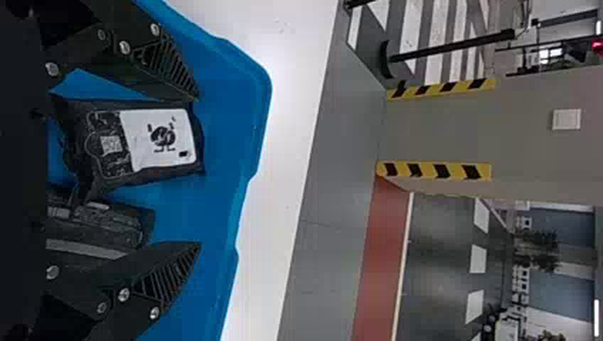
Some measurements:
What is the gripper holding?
It doesn't appear to be holding anything, as its jaws are open on either side of a packet.
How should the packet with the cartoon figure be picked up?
Close the jaws gently around its sides so the soft wrapping isn't crushed or torn.
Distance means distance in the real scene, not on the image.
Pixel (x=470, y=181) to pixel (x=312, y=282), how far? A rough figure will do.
About 128 centimeters apart.
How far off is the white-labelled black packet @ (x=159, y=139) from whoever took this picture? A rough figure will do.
Estimated at 28 centimeters.
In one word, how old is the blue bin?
Unknown
